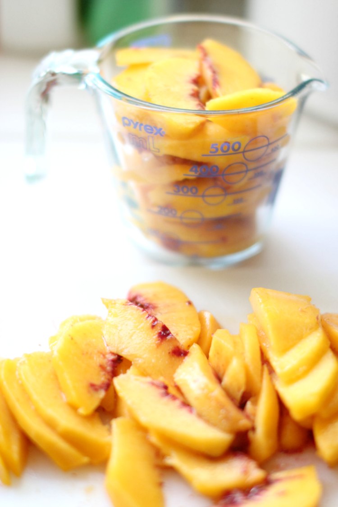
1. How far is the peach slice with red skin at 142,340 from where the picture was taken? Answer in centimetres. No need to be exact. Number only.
44
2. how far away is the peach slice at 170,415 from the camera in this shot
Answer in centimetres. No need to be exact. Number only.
41
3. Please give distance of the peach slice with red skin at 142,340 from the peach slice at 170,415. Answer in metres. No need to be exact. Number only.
0.05
